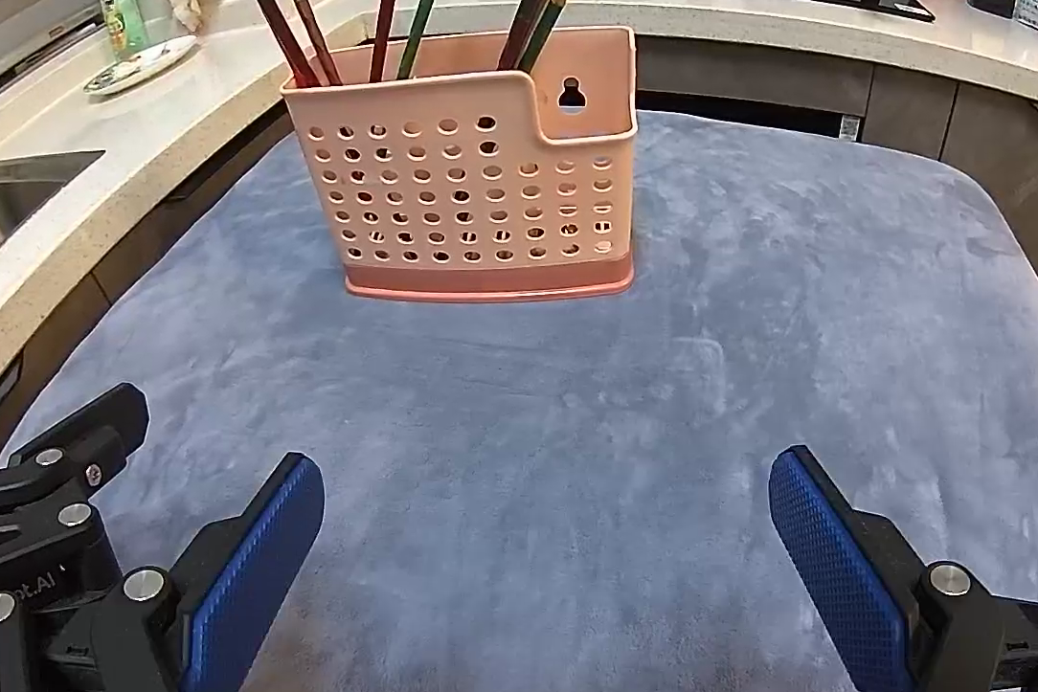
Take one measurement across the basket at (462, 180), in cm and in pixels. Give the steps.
Actual size ~ 15.9 cm
Edges: (457, 35), (471, 301)
Size in the image = sqrt((471 - 457)**2 + (301 - 35)**2) = 266 px
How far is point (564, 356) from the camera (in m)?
0.325
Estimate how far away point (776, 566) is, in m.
0.226
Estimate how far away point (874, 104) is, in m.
0.641
